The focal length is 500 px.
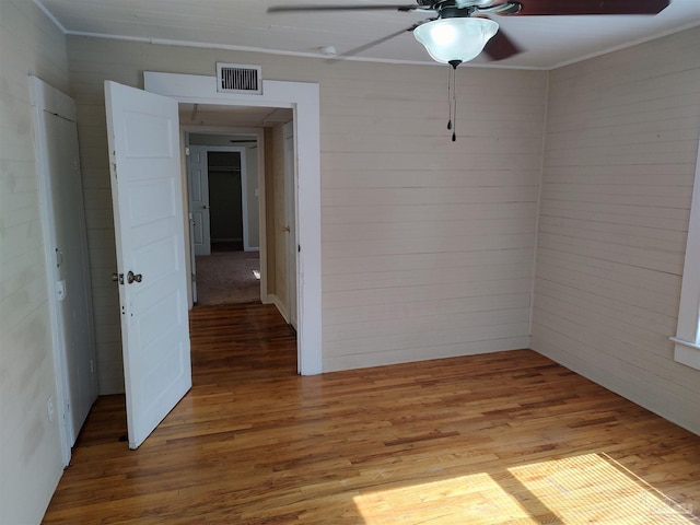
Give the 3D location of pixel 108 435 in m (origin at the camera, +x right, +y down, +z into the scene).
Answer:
(-1.39, 1.00, 2.87)

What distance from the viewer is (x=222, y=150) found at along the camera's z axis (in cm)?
983

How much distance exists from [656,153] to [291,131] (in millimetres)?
2854

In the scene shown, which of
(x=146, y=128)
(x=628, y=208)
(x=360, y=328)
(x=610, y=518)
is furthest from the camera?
(x=360, y=328)

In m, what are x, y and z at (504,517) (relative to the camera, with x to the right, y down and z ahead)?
(0.69, 1.14, 2.22)

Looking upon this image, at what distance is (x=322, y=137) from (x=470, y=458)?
2.30 metres

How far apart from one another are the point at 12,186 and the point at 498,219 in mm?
3289

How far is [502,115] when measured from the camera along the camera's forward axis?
3908 millimetres

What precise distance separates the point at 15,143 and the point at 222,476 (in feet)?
5.91

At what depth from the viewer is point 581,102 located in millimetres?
3631

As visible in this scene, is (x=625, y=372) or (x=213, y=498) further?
(x=625, y=372)

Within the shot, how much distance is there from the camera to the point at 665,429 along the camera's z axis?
298cm

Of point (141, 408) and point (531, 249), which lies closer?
point (141, 408)

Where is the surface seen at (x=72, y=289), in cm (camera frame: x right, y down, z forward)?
(-159, 15, 286)

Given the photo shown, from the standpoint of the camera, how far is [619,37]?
3.04 metres

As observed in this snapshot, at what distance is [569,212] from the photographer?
3803 millimetres

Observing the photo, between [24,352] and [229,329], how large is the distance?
2.80m

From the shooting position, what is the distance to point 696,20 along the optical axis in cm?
272

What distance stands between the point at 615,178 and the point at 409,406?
6.80ft

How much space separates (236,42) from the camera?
3143 millimetres

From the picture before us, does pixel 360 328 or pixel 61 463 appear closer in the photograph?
pixel 61 463

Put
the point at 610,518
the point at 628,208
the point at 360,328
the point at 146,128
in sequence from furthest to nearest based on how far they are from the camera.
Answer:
the point at 360,328 → the point at 628,208 → the point at 146,128 → the point at 610,518

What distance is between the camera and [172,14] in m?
2.62
